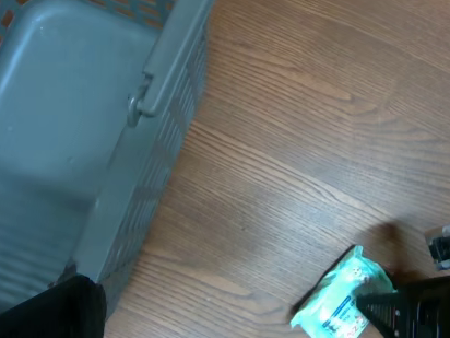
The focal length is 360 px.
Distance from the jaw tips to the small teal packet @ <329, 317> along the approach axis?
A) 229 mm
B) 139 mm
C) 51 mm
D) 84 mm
A
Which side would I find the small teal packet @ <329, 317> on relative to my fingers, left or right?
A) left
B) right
B
